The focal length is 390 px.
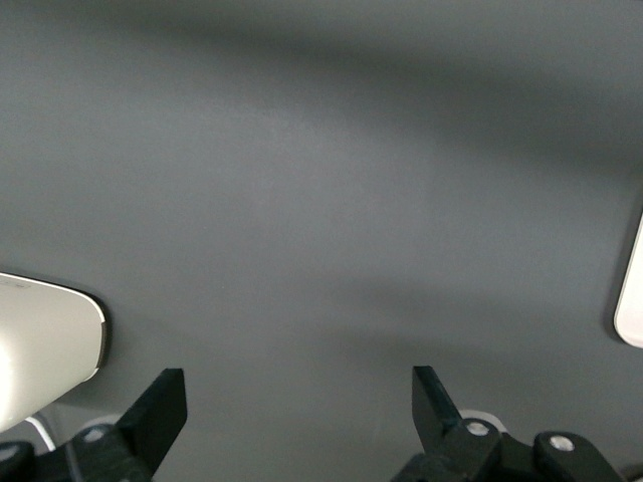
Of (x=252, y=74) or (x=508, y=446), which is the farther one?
(x=252, y=74)

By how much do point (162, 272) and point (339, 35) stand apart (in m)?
0.392

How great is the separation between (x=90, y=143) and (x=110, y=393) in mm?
361

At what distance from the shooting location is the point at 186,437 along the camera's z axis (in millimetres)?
570

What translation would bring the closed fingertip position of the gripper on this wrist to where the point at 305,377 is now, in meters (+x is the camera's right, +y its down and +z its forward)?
(-0.016, 0.122, 0.379)

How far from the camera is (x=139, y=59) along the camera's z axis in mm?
508

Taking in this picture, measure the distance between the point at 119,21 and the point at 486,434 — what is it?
0.613 m

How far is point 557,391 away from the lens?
0.517 meters

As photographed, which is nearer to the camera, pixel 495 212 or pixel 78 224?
pixel 495 212

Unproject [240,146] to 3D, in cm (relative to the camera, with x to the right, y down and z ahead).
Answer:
(-11.0, -13.0, 51.1)

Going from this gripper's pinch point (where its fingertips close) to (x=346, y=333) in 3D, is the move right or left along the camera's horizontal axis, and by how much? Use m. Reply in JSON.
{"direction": "right", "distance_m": 0.040}

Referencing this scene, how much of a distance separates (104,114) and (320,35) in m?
0.306

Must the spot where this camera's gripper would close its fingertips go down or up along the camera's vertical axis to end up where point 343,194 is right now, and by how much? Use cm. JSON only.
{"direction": "up", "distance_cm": 12.9}

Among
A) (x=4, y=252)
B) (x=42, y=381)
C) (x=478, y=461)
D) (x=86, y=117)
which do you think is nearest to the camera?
(x=478, y=461)

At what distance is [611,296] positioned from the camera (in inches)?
19.56

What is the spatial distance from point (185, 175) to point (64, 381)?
0.301 metres

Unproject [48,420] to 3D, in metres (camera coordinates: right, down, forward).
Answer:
(-0.418, 0.265, 0.585)

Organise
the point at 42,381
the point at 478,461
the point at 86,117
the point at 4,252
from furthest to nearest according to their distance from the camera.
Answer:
the point at 4,252
the point at 86,117
the point at 42,381
the point at 478,461

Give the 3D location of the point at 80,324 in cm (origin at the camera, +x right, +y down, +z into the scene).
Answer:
(-31.8, 10.4, 50.4)

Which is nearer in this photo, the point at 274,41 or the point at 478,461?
the point at 478,461

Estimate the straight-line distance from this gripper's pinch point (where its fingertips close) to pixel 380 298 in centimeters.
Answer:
36.7

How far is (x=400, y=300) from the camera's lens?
0.519m

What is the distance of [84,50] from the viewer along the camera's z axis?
1.679 ft

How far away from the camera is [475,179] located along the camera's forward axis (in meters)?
0.493

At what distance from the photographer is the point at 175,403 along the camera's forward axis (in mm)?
143

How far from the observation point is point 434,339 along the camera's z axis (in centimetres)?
52.2

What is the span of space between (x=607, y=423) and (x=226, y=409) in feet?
1.711
